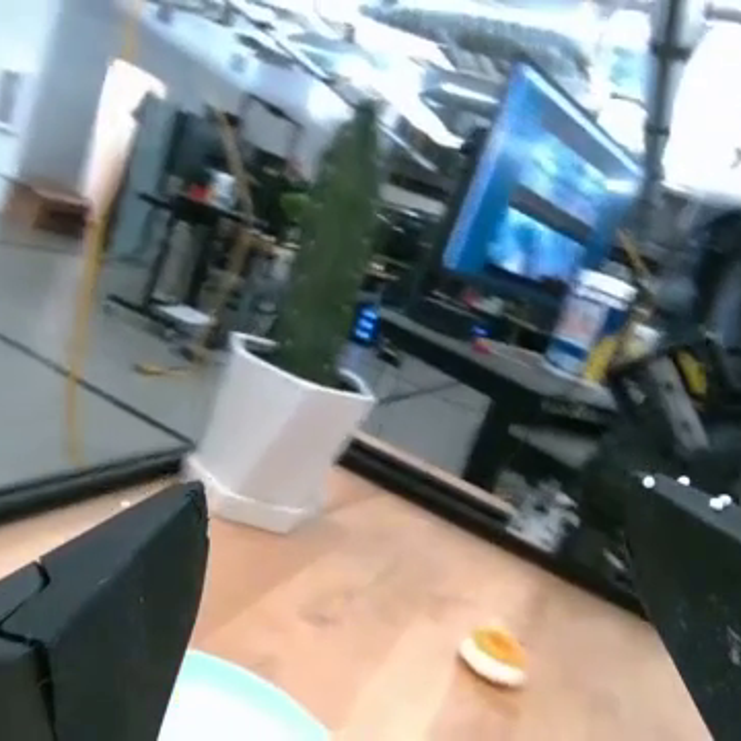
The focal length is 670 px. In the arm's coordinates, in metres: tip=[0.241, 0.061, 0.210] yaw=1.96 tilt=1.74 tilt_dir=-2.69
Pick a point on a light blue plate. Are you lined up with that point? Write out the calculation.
Light blue plate: pixel (227, 707)
Going straight down, the gripper lands: below the image
Gap right in the image ≈ -0.001 m
Gap up in the image ≈ 0.208 m
Image right, in the arm's axes = (cos(yaw), sin(yaw)) = (cos(1.96), sin(1.96)) = (-0.379, 0.925)
Image up, in the arm's axes = (-sin(yaw), cos(yaw)) = (-0.925, -0.379)
Move = gap right · image right + gap up · image up = -0.001 · (-0.379, 0.925) + 0.208 · (-0.925, -0.379) = (-0.192, -0.080) m
New position = tip + move = (0.241, 0.061) + (-0.192, -0.080) = (0.049, -0.019) m
Distance to move = √((-0.192)² + (-0.080)²) = 0.208 m
Lined up (within 0.02 m)? 0.208 ≥ 0.02, so no
